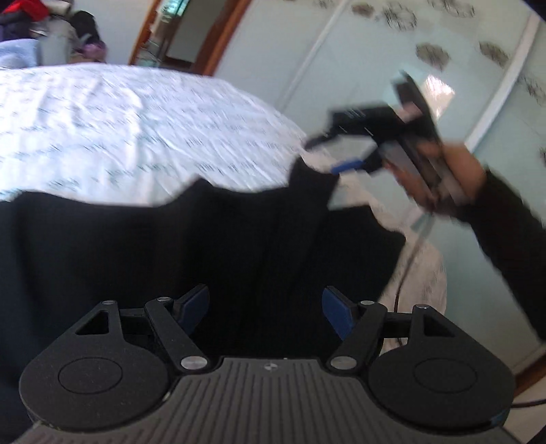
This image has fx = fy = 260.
What's the 3D distance pixel (161, 120) to the wardrobe at (375, 51)?
[A] 249 cm
[B] 81 cm
[C] 142 cm
[D] 46 cm
B

From where this photo was taken, how far away is the bed at (119, 120)?
[A] 56 cm
[B] 32 cm
B

The bed at (119, 120) from pixel (232, 36), distance?
[A] 83 cm
[B] 146 cm
B

